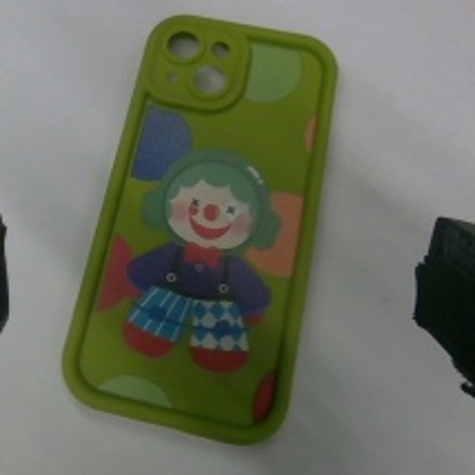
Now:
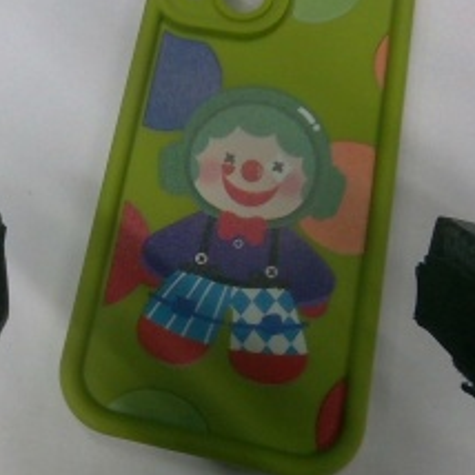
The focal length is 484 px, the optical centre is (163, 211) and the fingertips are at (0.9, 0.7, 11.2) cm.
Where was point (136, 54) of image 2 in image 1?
[127, 121]
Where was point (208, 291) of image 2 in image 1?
[176, 302]
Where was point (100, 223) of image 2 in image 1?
[96, 248]
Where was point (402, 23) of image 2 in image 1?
[326, 104]
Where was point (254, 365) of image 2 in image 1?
[208, 358]
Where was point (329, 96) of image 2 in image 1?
[271, 158]
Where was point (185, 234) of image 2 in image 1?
[160, 258]
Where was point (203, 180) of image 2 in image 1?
[174, 219]
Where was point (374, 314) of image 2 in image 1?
[297, 322]
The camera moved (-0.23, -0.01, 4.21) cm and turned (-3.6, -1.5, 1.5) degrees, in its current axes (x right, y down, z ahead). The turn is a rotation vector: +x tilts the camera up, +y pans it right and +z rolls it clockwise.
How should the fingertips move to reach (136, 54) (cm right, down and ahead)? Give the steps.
Same point in image 1: (127, 121)
Lens distortion: small
With the camera's turn undone = (127, 121) rotated by (3.6, 1.5, -1.5) degrees = (137, 90)
Disparity in y = 90 - 54 = 36 px
Pixels from centre = 90 - 211 = -121 px
Depth = (focal length × move down - pixels from centre × move ahead) / disparity = (484 × (-0.01) - (-121) × 4.21) / 36 = (-4.84 - (-509.41)) / 36 = 504.57 / 36 = 14.0 cm
Right of the camera = (x - centre x) × depth / focal length = (136 - 163) × 14.0 / 484 = -0.8 cm
Down from the camera = (y - centre y) × depth / focal length = (54 - 211) × 14.0 / 484 = -4.5 cm
From the fingertips = (right, down, depth) - fingertips = (-0.8, -4.5, 14.0) - (0.9, 0.7, 11.2) = (-1.7, -5.2, 2.8) cm
If I closed now, would that point be between the fingertips? no
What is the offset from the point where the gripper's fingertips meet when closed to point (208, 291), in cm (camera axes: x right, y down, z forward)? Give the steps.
Same point in image 1: (176, 302)
Lens distortion: small
With the camera's turn undone = (176, 302) rotated by (3.6, 1.5, -1.5) degrees = (190, 270)
Disparity in y = 270 - 291 = -21 px
Pixels from centre = 270 - 211 = 59 px
Depth = (focal length × move down - pixels from centre × move ahead) / disparity = (484 × (-0.01) - 59 × 4.21) / (-21) = (-4.84 - 248.39) / (-21) = -253.23 / (-21) = 12.1 cm
Right of the camera = (x - centre x) × depth / focal length = (208 - 163) × 12.1 / 484 = 1.1 cm
Down from the camera = (y - centre y) × depth / focal length = (291 - 211) × 12.1 / 484 = 2.0 cm
From the fingertips = (right, down, depth) - fingertips = (1.1, 2.0, 12.1) - (0.9, 0.7, 11.2) = (0.2, 1.3, 0.9) cm
If I closed now, would that point be between the fingertips? maybe
